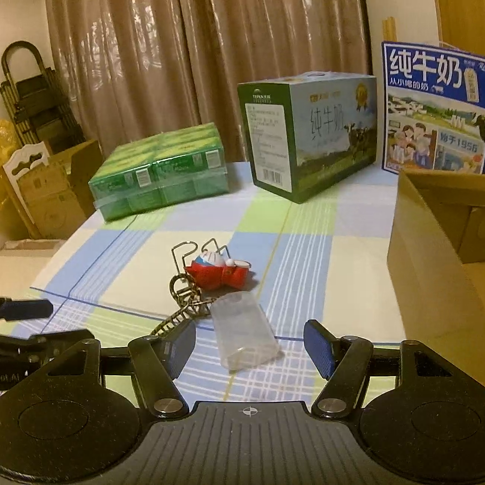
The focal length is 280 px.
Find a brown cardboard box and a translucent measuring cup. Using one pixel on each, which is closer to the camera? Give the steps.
Brown cardboard box: pixel (475, 302), depth ≈ 11.5 cm
Translucent measuring cup: pixel (247, 342), depth ≈ 27.2 cm
Compare the depths: 11.5 < 27.2
Answer: brown cardboard box
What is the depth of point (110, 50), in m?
1.12
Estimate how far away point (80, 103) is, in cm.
139.9
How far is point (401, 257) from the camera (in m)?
0.26
